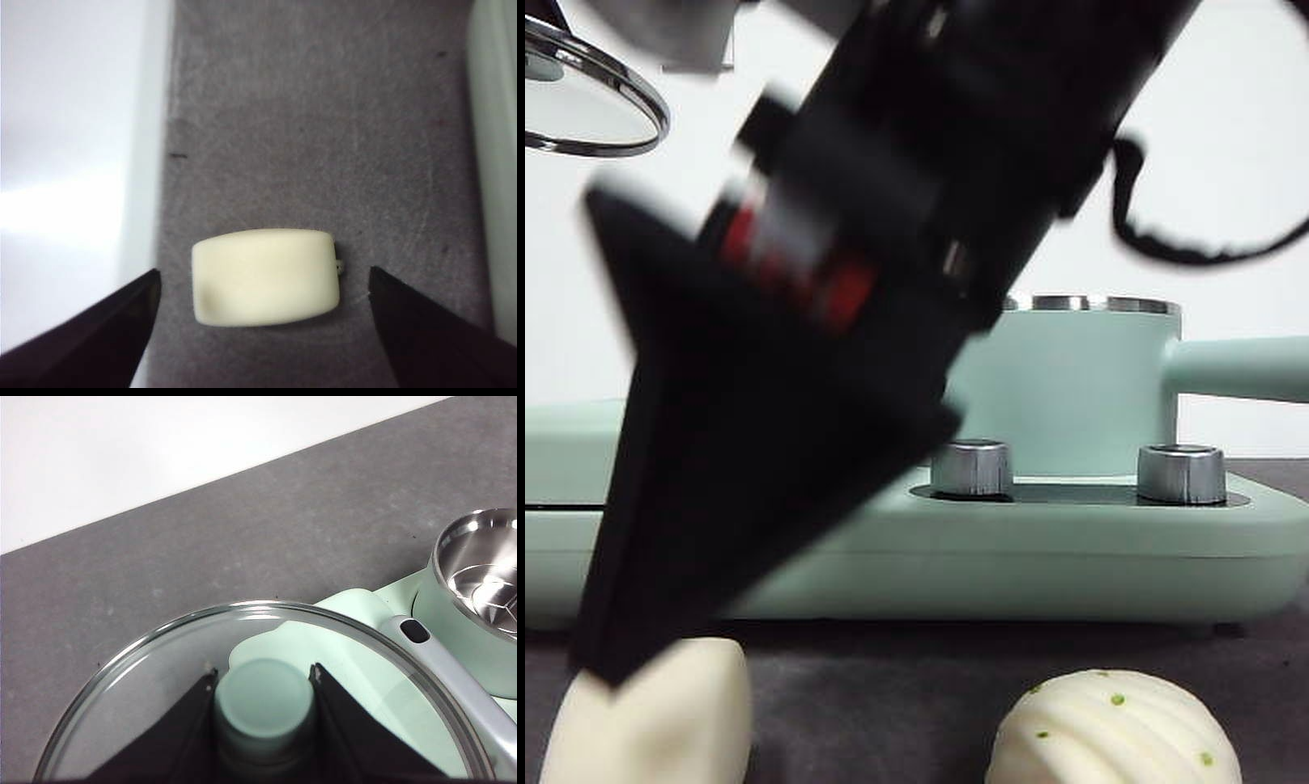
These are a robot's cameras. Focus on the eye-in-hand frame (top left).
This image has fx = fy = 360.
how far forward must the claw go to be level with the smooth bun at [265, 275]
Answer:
1.0 cm.
